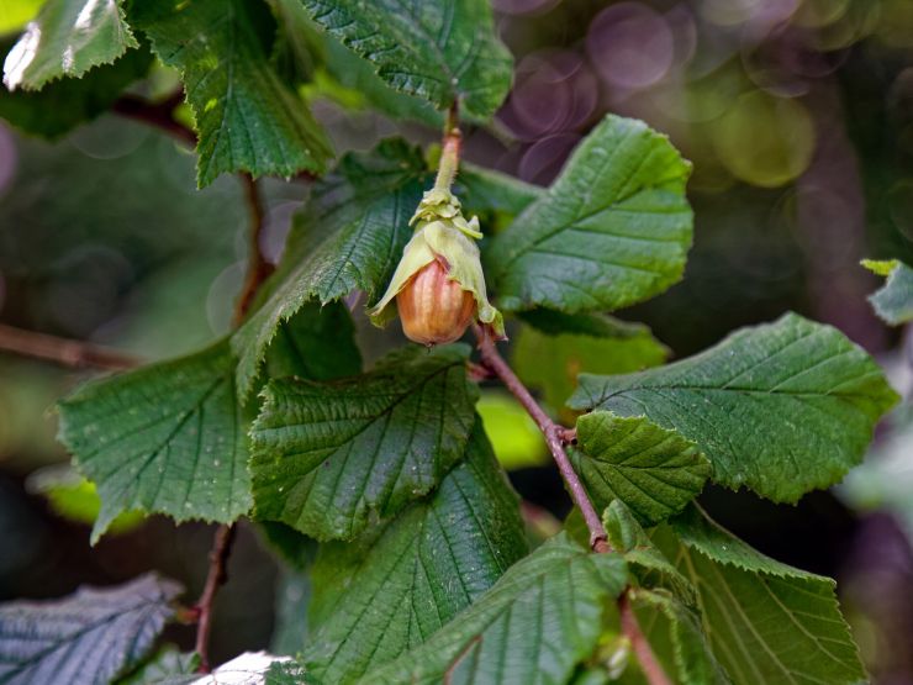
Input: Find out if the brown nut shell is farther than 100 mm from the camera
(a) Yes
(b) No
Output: (a)
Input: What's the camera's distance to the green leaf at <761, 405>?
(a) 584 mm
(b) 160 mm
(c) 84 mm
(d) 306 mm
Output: (d)
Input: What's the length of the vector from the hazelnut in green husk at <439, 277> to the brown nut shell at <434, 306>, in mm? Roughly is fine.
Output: 6 mm
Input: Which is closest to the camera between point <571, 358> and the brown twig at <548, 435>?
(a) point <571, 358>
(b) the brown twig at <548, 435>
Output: (b)
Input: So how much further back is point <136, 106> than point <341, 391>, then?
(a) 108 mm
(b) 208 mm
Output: (a)
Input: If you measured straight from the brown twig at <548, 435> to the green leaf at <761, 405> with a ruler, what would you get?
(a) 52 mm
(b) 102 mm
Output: (a)
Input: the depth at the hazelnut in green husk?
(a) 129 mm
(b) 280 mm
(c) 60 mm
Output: (b)
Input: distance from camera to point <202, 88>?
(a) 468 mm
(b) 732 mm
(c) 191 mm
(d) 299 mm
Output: (d)
